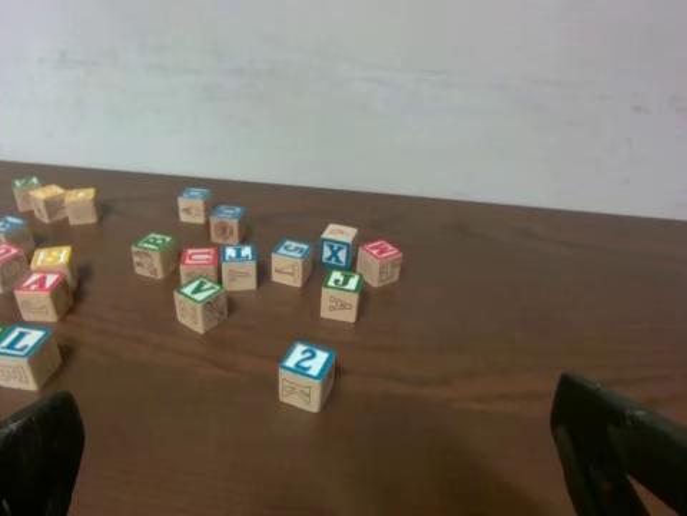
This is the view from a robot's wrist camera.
farther from camera: the spot at pixel (244,250) or the spot at pixel (17,197)? The spot at pixel (17,197)
Please identify which of the spot at pixel (281,254) and the spot at pixel (531,105) is nearest the camera. The spot at pixel (281,254)
Find the depth of the spot at pixel (674,215). Measure in mm. A rough figure will do. Don't use digits. Six hundred four millimetres
For the spot at pixel (400,27) and the spot at pixel (566,344), whose distance to the camera is larger? The spot at pixel (400,27)
